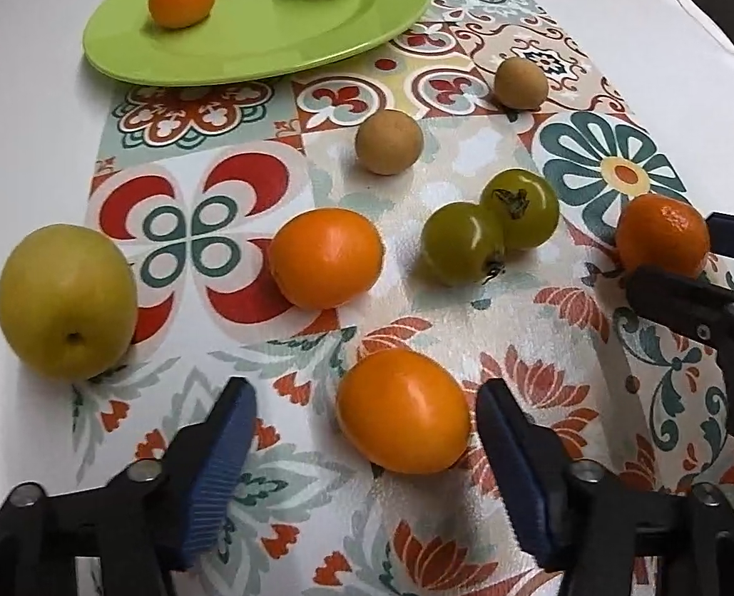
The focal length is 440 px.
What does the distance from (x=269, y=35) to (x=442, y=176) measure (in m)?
0.13

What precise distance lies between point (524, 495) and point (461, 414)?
33 mm

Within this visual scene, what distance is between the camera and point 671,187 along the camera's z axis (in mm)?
183

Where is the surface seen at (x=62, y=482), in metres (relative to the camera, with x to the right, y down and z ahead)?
(-0.104, 0.065, 0.114)

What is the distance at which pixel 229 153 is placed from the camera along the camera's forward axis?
17.4 centimetres

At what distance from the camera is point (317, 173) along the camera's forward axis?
0.561 ft

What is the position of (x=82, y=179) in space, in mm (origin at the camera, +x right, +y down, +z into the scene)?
(-132, -53, 167)

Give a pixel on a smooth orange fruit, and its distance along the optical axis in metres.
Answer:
[404, 410], 0.105 metres

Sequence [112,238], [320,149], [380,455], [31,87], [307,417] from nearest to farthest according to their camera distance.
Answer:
[380,455]
[307,417]
[112,238]
[320,149]
[31,87]

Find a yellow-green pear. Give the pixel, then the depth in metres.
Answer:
(66, 304), 0.100 metres

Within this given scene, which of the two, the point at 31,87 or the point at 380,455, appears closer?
the point at 380,455

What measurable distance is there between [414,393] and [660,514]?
0.07m

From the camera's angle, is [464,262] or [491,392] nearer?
[491,392]

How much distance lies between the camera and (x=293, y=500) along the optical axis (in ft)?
0.39

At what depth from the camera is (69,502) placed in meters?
0.07

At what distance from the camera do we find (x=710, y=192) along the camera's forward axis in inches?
7.36

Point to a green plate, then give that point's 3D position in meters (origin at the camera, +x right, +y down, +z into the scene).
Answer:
(257, 39), at (-0.060, -0.141, 0.206)

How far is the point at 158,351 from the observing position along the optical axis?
0.14m

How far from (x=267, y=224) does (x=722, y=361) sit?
0.524 feet

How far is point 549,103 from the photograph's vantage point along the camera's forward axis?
202 millimetres
